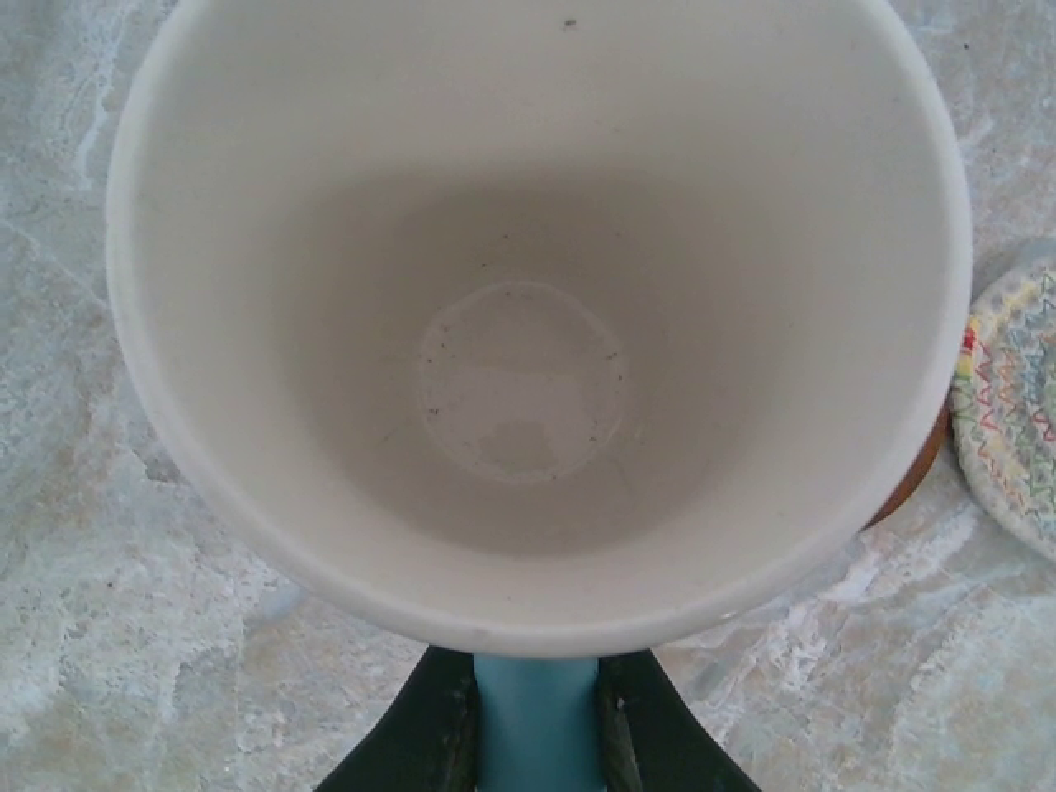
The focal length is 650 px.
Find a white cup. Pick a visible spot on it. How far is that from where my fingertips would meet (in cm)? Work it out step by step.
Where the fingertips would meet: at (535, 621), depth ≈ 9.6 cm
White cup: at (540, 320), depth ≈ 16.3 cm
Ahead = object depth - fingertip depth = 16.3 - 9.6 = 6.7 cm
Right of the fingertips ≈ 0.2 cm
Down from the fingertips ≈ -5.3 cm
Total distance = √(ahead² + right² + down²) = √(6.7² + 0.2² + (-5.3)²) = 8.5 cm
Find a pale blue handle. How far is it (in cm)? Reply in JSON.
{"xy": [537, 702], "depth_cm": 7.4}
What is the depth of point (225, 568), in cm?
19.7
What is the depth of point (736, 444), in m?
0.087
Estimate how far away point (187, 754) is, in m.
0.185
